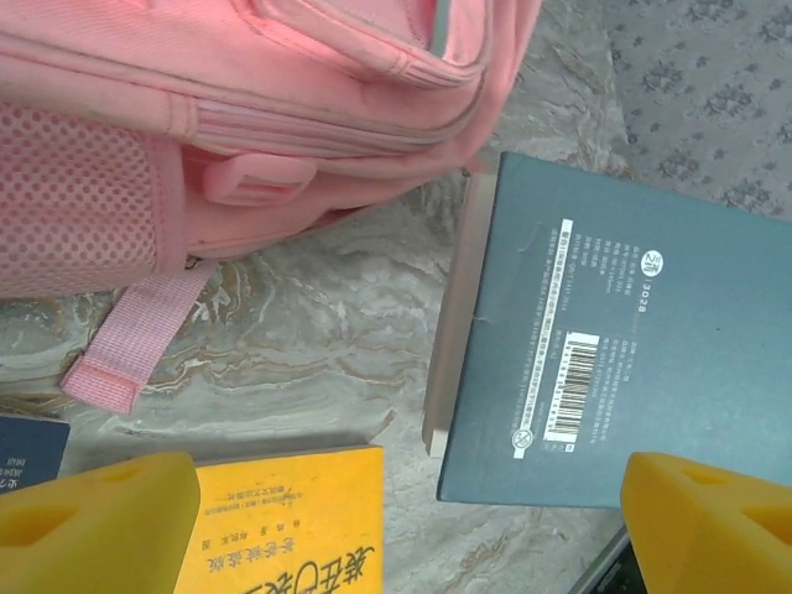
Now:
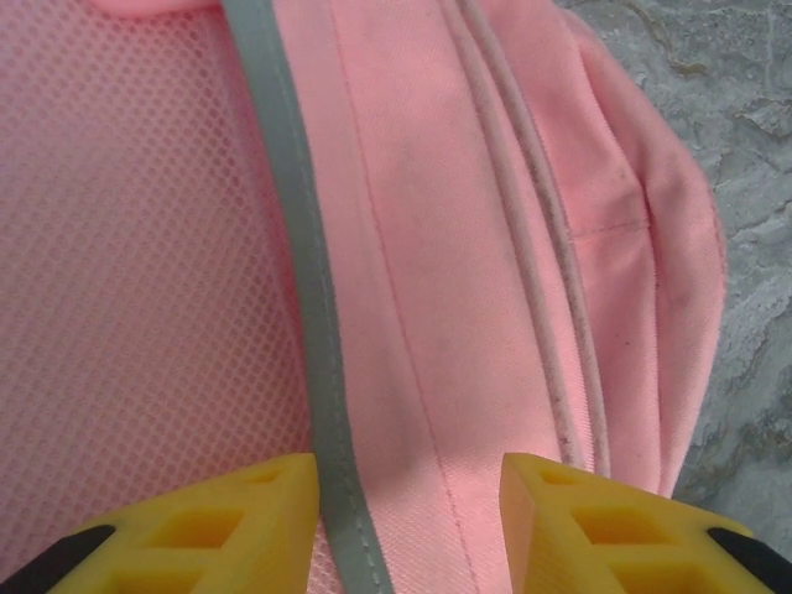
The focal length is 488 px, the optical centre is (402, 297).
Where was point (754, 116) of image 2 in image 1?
[557, 50]
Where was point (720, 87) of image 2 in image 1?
[542, 23]
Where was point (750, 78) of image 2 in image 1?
[556, 30]
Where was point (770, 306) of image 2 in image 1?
[558, 151]
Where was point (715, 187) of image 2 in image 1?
[535, 69]
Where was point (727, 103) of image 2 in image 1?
[544, 33]
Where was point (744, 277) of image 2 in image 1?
[546, 126]
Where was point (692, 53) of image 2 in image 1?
out of view
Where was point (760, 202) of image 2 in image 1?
[557, 94]
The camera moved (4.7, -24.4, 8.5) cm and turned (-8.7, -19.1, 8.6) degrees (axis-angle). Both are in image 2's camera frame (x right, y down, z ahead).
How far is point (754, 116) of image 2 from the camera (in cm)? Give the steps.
In image 1: (557, 50)
Lens distortion: small
With the camera's turn undone = (557, 50) rotated by (8.7, 19.1, -8.6) degrees = (736, -153)
Disparity in y = -153 - 116 = -269 px
Pixels from centre = -153 - 297 = -450 px
Depth = (focal length · move down - pixels from centre · move ahead) / disparity = (488 · (-24.4) - (-450) · 8.5) / (-269) = (-11907.2 - (-3825)) / (-269) = -8082.2 / (-269) = 30.0 cm
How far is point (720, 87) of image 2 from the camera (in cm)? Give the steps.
In image 1: (542, 23)
Lens distortion: small
With the camera's turn undone = (542, 23) rotated by (8.7, 19.1, -8.6) degrees = (710, -183)
Disparity in y = -183 - 87 = -270 px
Pixels from centre = -183 - 297 = -480 px
Depth = (focal length · move down - pixels from centre · move ahead) / disparity = (488 · (-24.4) - (-480) · 8.5) / (-270) = (-11907.2 - (-4080)) / (-270) = -7827.2 / (-270) = 29.0 cm
